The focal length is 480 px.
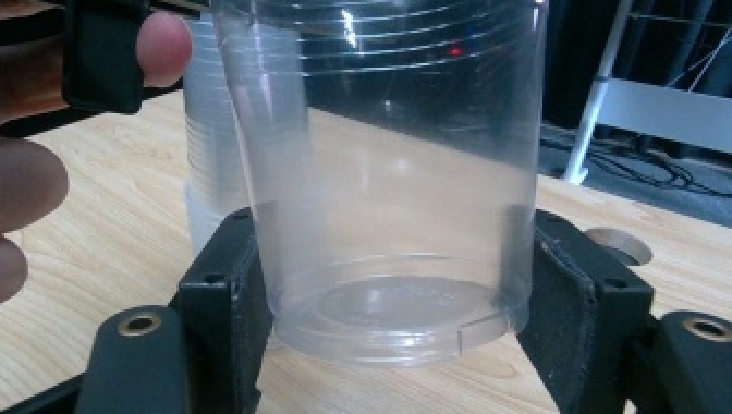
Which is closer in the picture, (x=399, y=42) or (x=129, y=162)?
(x=399, y=42)

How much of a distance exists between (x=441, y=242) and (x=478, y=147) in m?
0.015

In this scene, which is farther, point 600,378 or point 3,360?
point 3,360

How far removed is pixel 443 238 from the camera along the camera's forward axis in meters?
0.071

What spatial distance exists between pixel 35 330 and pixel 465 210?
0.295 meters

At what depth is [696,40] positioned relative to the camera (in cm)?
163.7

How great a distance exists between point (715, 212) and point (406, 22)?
1.945m

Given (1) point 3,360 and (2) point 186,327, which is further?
(1) point 3,360

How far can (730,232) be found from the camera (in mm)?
400

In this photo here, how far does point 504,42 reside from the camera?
6.5cm

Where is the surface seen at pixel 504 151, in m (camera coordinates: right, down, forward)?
(0.020, -0.008, 0.070)

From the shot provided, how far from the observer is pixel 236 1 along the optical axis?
6.4 cm

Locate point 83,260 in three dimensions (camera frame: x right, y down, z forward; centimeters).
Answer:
(-20.0, 3.8, 32.4)

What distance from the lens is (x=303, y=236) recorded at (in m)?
0.073

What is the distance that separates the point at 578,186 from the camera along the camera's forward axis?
45.4cm

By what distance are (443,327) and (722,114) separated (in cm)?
170.5

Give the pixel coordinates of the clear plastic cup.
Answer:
(384, 177)

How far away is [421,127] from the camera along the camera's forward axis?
66mm
